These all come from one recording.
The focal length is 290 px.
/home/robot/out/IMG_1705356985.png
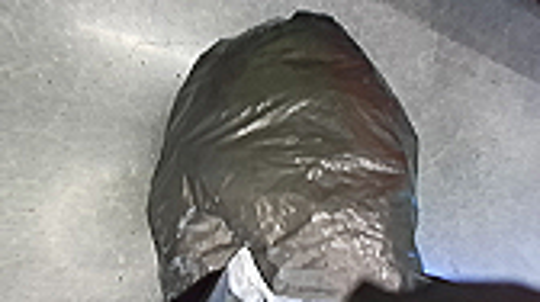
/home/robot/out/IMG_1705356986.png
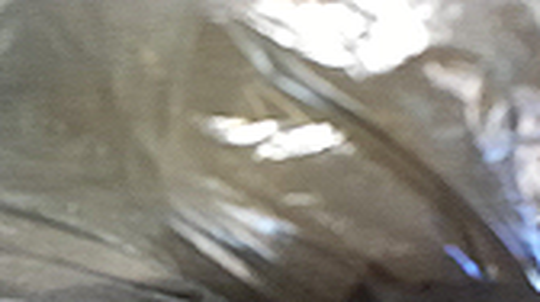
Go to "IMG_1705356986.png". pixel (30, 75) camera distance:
20 cm
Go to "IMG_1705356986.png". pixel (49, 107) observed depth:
20 cm
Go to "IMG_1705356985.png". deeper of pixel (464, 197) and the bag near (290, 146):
Pixel (464, 197)
